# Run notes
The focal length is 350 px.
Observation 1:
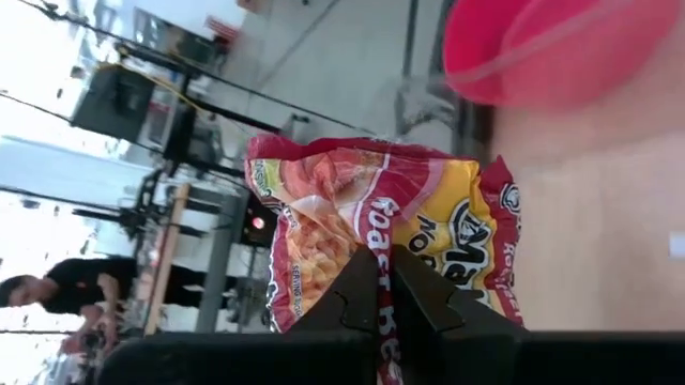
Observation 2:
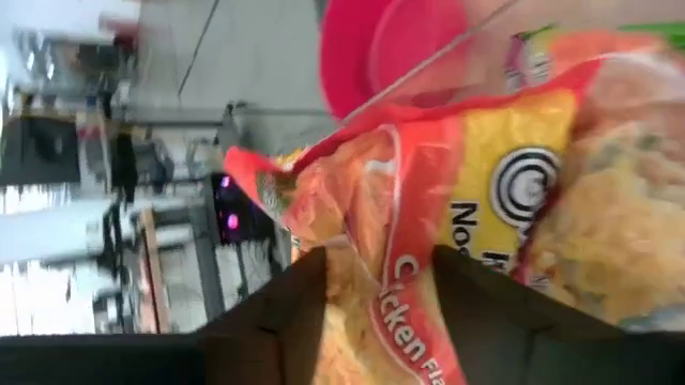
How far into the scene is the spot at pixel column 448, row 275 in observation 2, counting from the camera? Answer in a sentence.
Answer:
Relative to the camera, the spot at pixel column 448, row 275 in observation 2 sits at a depth of 9.2 cm.
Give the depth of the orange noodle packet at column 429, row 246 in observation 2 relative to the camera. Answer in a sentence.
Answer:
From where the picture was taken, the orange noodle packet at column 429, row 246 in observation 2 is about 10.4 cm away.
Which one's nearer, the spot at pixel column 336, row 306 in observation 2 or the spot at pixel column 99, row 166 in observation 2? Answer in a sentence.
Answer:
Looking at the spot at pixel column 336, row 306 in observation 2 and the spot at pixel column 99, row 166 in observation 2, the camera sits closer to the spot at pixel column 336, row 306 in observation 2.
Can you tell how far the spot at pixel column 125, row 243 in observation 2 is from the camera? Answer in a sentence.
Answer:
The depth of the spot at pixel column 125, row 243 in observation 2 is 221.3 cm.
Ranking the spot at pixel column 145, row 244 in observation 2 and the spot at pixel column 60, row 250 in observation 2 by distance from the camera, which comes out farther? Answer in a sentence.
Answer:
Comparing the spot at pixel column 60, row 250 in observation 2 and the spot at pixel column 145, row 244 in observation 2, the more distant object is the spot at pixel column 60, row 250 in observation 2.
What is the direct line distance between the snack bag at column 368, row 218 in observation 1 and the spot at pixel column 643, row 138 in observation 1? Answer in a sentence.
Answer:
The vector from the snack bag at column 368, row 218 in observation 1 to the spot at pixel column 643, row 138 in observation 1 has a length of 15.1 cm.
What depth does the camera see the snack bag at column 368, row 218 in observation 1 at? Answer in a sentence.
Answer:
The camera sees the snack bag at column 368, row 218 in observation 1 at a depth of 9.8 cm.
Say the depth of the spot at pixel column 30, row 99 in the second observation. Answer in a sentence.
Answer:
The spot at pixel column 30, row 99 in the second observation has a depth from the camera of 193.6 cm.
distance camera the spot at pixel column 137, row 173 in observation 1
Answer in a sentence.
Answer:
From where the picture was taken, the spot at pixel column 137, row 173 in observation 1 is about 352.6 cm away.
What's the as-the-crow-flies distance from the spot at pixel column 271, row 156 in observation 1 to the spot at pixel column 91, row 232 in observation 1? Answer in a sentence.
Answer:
The distance of the spot at pixel column 271, row 156 in observation 1 from the spot at pixel column 91, row 232 in observation 1 is about 405.8 cm.
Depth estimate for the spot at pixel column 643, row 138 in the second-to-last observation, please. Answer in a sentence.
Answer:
In camera coordinates, the spot at pixel column 643, row 138 in the second-to-last observation has a depth of 16.1 cm.
